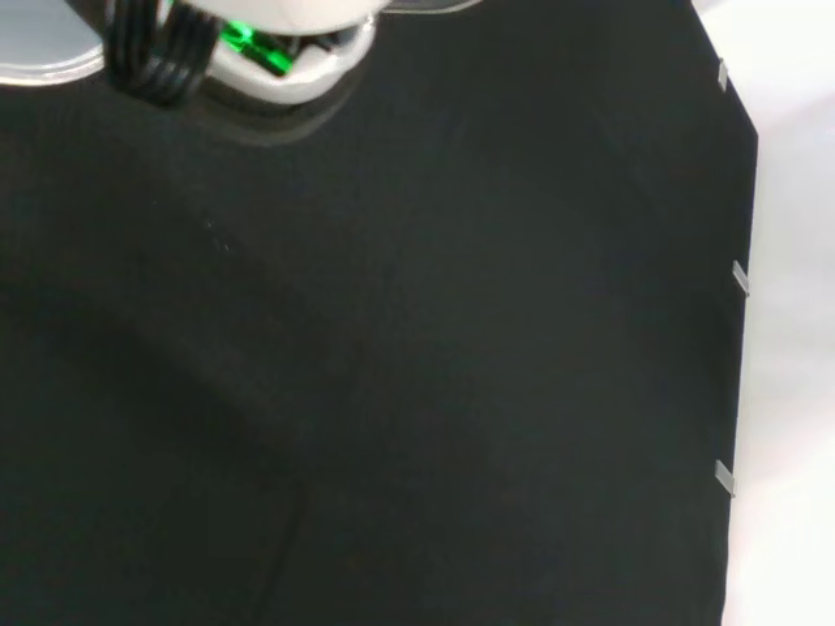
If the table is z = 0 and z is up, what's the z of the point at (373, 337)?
0.0 in
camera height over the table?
12.2 in
